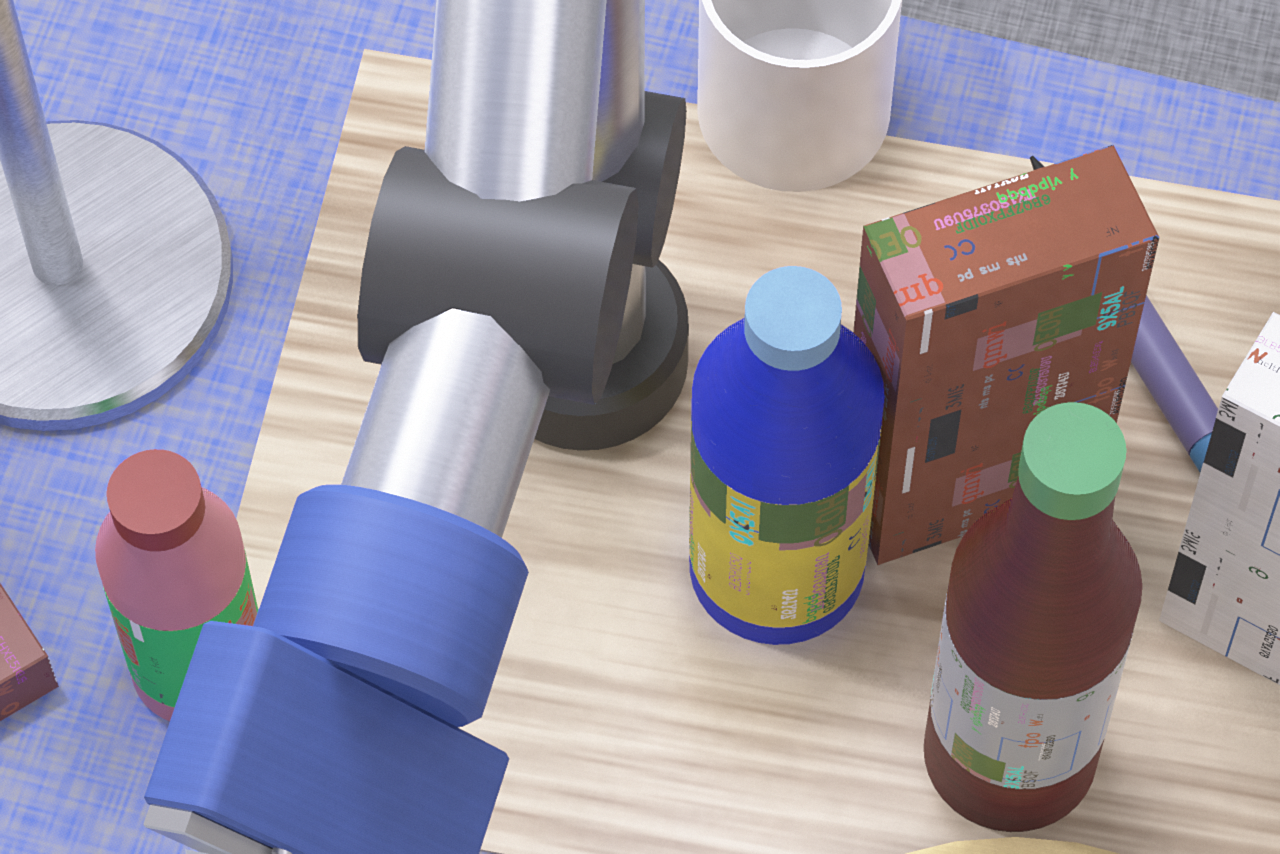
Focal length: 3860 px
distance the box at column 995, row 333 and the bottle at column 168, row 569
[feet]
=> 0.9 feet
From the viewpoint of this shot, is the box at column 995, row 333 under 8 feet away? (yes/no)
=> yes
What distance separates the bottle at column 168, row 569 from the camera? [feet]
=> 4.1 feet
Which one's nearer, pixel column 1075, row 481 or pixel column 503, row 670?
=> pixel column 1075, row 481
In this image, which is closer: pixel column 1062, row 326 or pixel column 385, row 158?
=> pixel column 1062, row 326
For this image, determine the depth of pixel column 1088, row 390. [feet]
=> 4.2 feet
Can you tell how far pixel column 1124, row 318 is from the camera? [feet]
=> 4.1 feet
